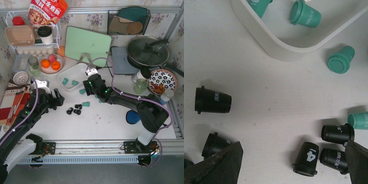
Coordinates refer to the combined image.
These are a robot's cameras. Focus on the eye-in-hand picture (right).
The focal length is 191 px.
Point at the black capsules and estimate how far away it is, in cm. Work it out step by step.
Pixel: (213, 100)
Edges: (195, 99), (231, 99)
Size in the image = 231 − 195 = 36 px
Actual size ≈ 4.3 cm
Distance from the camera = focal length × actual size / size in the image = 191 × 4.3 / 36 = 22.8 cm
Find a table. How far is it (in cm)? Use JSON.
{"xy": [270, 97], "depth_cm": 28.6}
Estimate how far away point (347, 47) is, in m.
0.310
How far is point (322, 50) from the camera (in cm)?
31.9
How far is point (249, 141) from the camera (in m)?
0.270
